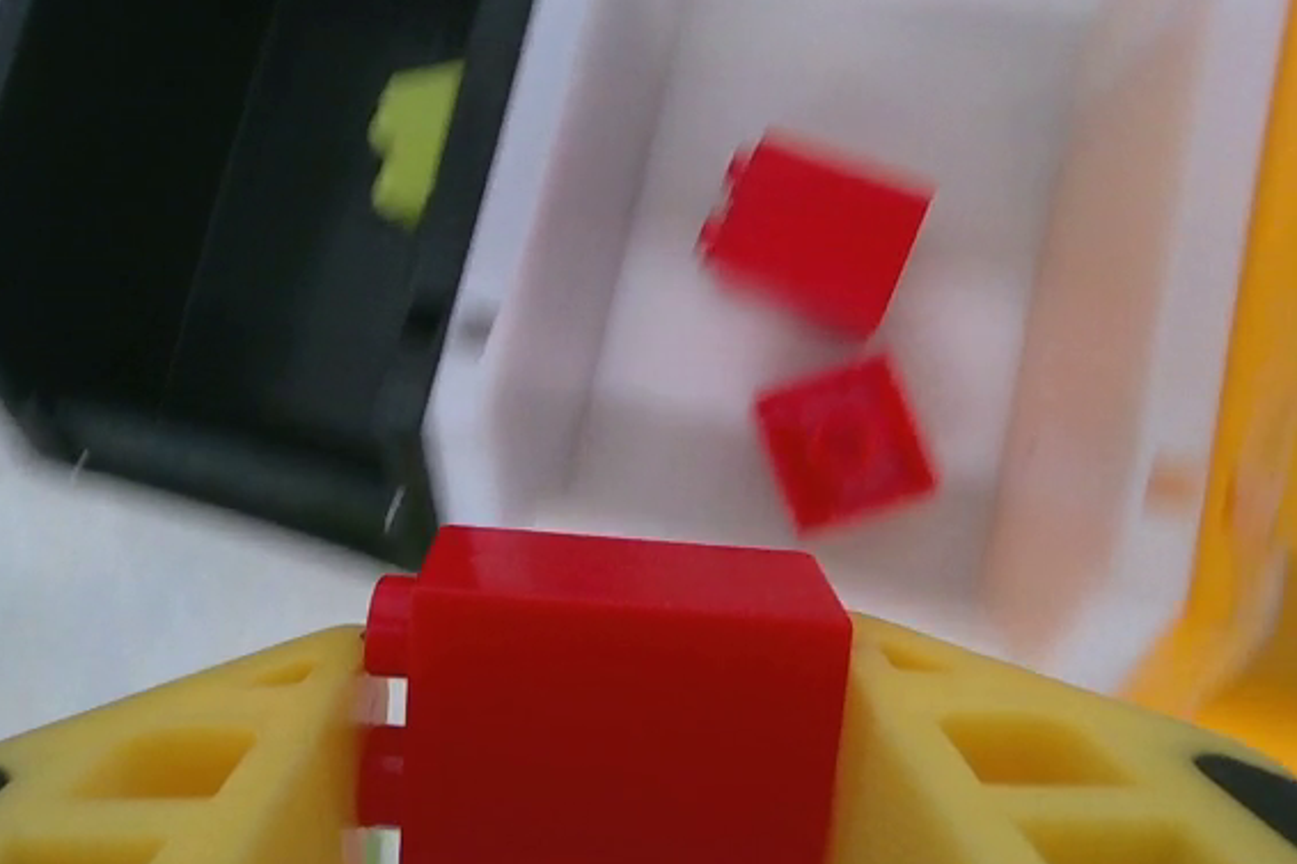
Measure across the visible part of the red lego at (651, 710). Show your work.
Physical size ≈ 3.6 cm
Edges: (406, 700), (839, 719)
Apparent size = √((839 - 406)² + (719 - 700)²) = 433 px
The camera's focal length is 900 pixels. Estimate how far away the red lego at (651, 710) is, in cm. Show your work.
Depth = focal length · physical size / apparent size = 900 · 3.6 / 433 = 7.5 cm
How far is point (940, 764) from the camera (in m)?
0.06
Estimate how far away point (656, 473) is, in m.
0.22
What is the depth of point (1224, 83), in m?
0.14
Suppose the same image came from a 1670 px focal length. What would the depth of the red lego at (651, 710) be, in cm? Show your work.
Depth = focal length · physical size / apparent size = 1670 · 3.6 / 433 = 13.9 cm
